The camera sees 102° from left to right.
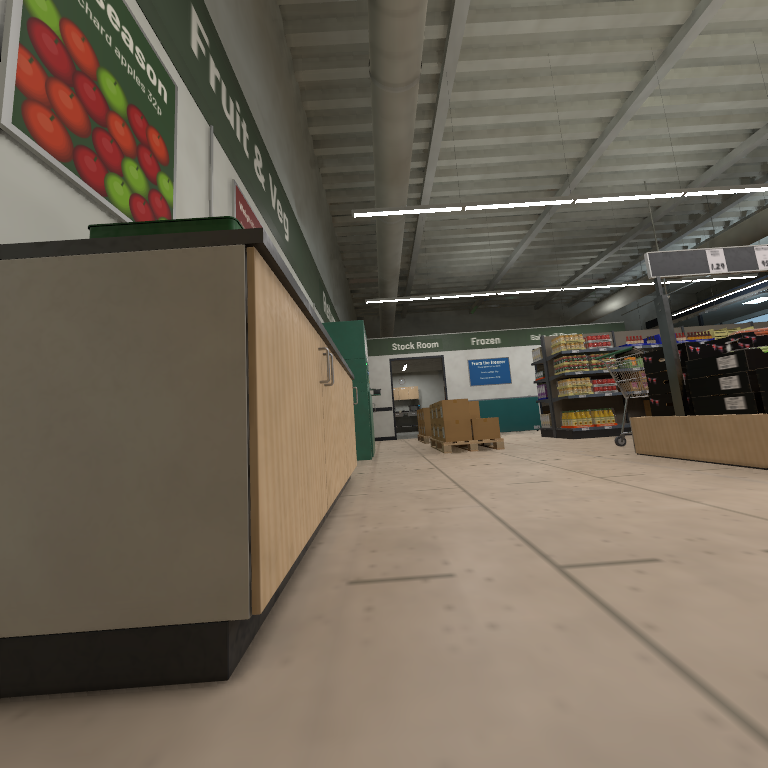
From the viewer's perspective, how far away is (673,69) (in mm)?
4846

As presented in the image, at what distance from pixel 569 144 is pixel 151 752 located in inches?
340.05

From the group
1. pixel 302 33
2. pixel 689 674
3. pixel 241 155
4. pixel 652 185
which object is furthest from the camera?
pixel 652 185

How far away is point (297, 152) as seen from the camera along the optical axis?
14.099ft

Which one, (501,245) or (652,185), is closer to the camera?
(652,185)

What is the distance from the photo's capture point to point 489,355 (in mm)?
8547

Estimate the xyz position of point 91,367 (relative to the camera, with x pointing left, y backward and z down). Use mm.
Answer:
(597, -635, -34)

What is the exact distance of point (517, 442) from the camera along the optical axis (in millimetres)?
4977

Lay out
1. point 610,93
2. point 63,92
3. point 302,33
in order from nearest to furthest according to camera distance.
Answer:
point 63,92 → point 302,33 → point 610,93

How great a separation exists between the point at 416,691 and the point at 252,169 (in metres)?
3.23

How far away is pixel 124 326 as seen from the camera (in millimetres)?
646

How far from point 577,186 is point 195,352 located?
914.7 centimetres

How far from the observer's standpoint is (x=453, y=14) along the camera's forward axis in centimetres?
377.9

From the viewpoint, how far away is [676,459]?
2.48m

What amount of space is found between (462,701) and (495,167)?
812.9cm

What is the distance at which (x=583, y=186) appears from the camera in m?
7.08

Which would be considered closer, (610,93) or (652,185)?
(610,93)

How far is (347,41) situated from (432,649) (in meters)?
6.16

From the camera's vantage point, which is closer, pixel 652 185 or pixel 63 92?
pixel 63 92

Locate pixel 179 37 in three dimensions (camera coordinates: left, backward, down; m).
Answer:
(1.068, -1.625, -1.809)

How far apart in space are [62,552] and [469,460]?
310.5 cm

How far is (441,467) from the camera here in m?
2.92

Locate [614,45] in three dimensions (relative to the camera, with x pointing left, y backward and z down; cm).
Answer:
(-327.9, -443.0, -481.6)
